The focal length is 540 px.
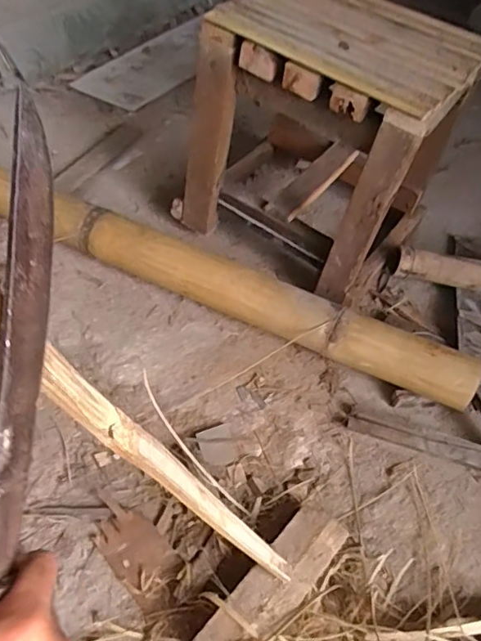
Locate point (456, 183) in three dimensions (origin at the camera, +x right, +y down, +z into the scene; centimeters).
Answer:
(55.6, -35.0, 139.6)

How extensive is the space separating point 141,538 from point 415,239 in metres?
0.86

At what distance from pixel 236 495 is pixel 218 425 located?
0.12m

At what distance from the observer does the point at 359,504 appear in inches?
31.62

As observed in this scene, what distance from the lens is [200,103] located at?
37.46 inches

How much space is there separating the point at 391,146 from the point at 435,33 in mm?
322

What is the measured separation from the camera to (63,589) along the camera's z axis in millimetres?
705

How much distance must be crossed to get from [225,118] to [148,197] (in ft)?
1.20

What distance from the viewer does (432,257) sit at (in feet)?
3.44

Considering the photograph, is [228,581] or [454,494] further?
[454,494]

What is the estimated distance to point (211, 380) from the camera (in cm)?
91.1

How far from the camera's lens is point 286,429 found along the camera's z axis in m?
0.87

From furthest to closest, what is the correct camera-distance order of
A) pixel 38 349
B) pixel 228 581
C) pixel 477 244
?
pixel 477 244, pixel 228 581, pixel 38 349

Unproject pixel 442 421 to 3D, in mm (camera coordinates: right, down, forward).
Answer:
(349, 175, 902)

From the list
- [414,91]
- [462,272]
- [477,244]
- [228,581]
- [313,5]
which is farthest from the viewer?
[477,244]

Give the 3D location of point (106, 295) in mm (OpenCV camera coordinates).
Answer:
(-251, -45, 1022)

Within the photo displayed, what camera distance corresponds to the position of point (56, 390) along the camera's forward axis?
29.3cm

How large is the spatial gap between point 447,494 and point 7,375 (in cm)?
73.9

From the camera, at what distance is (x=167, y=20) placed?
1.76m

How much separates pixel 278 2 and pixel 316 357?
1.974 feet

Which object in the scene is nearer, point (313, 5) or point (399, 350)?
point (399, 350)

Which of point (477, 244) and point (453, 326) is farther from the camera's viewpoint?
point (477, 244)

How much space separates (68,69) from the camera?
1535 mm
